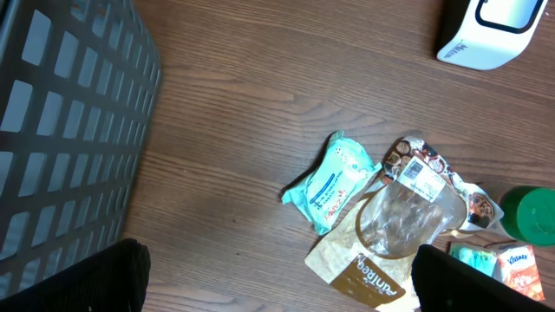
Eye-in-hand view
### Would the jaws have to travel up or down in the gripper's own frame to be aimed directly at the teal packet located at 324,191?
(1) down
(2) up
(1) down

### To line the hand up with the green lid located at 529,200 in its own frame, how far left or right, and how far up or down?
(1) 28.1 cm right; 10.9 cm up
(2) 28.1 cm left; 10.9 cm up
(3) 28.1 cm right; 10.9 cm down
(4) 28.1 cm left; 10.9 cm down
(3) 28.1 cm right; 10.9 cm down

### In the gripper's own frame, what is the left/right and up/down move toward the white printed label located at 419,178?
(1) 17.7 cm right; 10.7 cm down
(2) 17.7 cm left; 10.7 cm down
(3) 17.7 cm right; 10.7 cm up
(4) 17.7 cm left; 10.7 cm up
(1) 17.7 cm right; 10.7 cm down

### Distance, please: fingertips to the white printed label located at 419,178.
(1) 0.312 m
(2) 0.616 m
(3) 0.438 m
(1) 0.312 m

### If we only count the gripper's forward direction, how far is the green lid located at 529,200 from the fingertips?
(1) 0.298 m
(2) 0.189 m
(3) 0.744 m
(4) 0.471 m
(2) 0.189 m

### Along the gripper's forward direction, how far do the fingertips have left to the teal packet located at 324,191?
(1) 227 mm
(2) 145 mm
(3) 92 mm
(1) 227 mm

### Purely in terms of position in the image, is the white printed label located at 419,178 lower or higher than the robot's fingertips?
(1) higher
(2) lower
(1) higher

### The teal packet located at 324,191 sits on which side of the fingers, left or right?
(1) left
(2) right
(2) right

